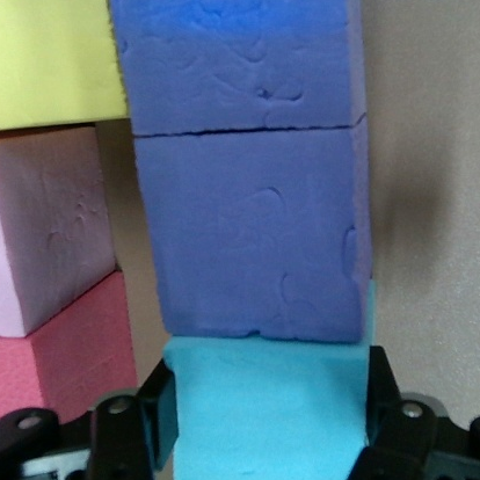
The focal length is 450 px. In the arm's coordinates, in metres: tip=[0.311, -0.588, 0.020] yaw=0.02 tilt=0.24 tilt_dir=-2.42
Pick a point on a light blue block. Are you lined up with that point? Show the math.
Light blue block: pixel (268, 415)
Spot straight below the gripper: (278, 381)
Error right in the image ≈ 0.005 m (as if seen from straight overhead; perspective puts the point's pixel left of the landing spot)
Error up in the image ≈ 0.008 m (as if seen from straight overhead; perspective puts the point's pixel below the landing spot)
Image right, in the arm's axes = (cos(yaw), sin(yaw)) = (cos(0.02), sin(0.02)) = (1.000, 0.020)
Image up, in the arm's axes = (-sin(yaw), cos(yaw)) = (-0.020, 1.000)
Move = error right × image right + error up × image up = 0.005 × (1.000, 0.020) + 0.008 × (-0.020, 1.000) = (0.005, 0.008) m
New position = tip + move = (0.311, -0.588) + (0.005, 0.008) = (0.316, -0.580) m
Length of the move = √(0.005² + 0.008²) = 0.009 m
Lined up (within 0.02 m)? 0.009 < 0.02, so yes
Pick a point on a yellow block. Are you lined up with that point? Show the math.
Yellow block: pixel (19, 28)
Spot straight below the gripper: (278, 381)
Error right in the image ≈ -0.056 m
Error up in the image ≈ 0.119 m
Image right, in the arm's axes = (cos(yaw), sin(yaw)) = (cos(0.02), sin(0.02)) = (1.000, 0.020)
Image up, in the arm's axes = (-sin(yaw), cos(yaw)) = (-0.020, 1.000)
Move = error right × image right + error up × image up = -0.056 × (1.000, 0.020) + 0.119 × (-0.020, 1.000) = (-0.058, 0.118) m
New position = tip + move = (0.311, -0.588) + (-0.058, 0.118) = (0.253, -0.470) m
Length of the move = √((-0.058)² + 0.118²) = 0.131 m
Lined up (within 0.02 m)? 0.131 ≥ 0.02, so no
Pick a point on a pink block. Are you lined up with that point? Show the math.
Pink block: pixel (19, 230)
Spot straight below the gripper: (278, 381)
Error right in the image ≈ -0.073 m
Error up in the image ≈ 0.062 m
Image right, in the arm's axes = (cos(yaw), sin(yaw)) = (cos(0.02), sin(0.02)) = (1.000, 0.020)
Image up, in the arm's axes = (-sin(yaw), cos(yaw)) = (-0.020, 1.000)
Move = error right × image right + error up × image up = -0.073 × (1.000, 0.020) + 0.062 × (-0.020, 1.000) = (-0.074, 0.061) m
New position = tip + move = (0.311, -0.588) + (-0.074, 0.061) = (0.237, -0.527) m
Length of the move = √((-0.074)² + 0.061²) = 0.096 m
Lined up (within 0.02 m)? 0.096 ≥ 0.02, so no
